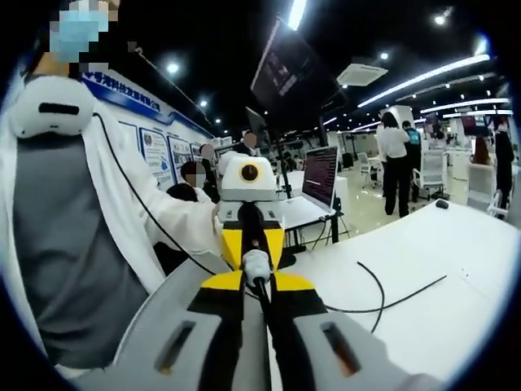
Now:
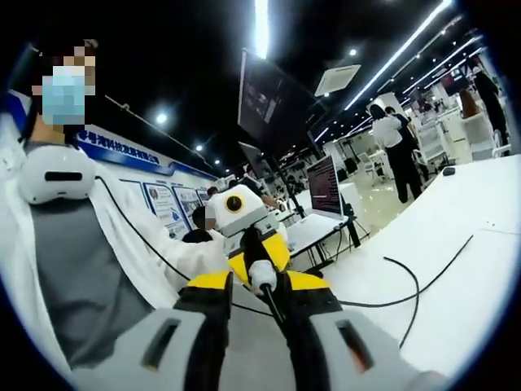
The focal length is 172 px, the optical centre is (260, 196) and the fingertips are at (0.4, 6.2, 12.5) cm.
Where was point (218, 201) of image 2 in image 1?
[232, 164]
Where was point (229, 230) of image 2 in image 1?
[229, 195]
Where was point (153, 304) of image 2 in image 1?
[128, 258]
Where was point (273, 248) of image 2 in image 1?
[274, 241]
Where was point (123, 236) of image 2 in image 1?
[109, 181]
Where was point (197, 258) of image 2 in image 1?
[181, 216]
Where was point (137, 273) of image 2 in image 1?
[117, 222]
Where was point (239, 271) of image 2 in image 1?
[231, 249]
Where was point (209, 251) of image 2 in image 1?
[196, 212]
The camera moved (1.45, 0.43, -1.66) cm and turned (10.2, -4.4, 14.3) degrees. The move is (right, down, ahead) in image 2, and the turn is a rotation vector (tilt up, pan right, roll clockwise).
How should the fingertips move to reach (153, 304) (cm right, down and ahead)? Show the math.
Match in image 1: (128, 258)
Lens distortion: too large to triangulate
Estimated depth: about 19.1 cm
Right of the camera: about -16.9 cm
Down from the camera: about 17.0 cm
Offset = (right, down, depth) - fingertips = (-16.9, 17.0, 19.1) - (0.4, 6.2, 12.5) = (-17.3, 10.8, 6.6) cm
Is that point where the fingertips would close? no
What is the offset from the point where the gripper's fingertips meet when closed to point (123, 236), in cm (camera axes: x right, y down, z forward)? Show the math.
Match in image 1: (109, 181)
Lens distortion: too large to triangulate
Estimated depth: about 22.2 cm
Right of the camera: about -23.9 cm
Down from the camera: about 7.0 cm
Offset = (right, down, depth) - fingertips = (-23.9, 7.0, 22.2) - (0.4, 6.2, 12.5) = (-24.3, 0.8, 9.7) cm
Is that point where the fingertips would close? no
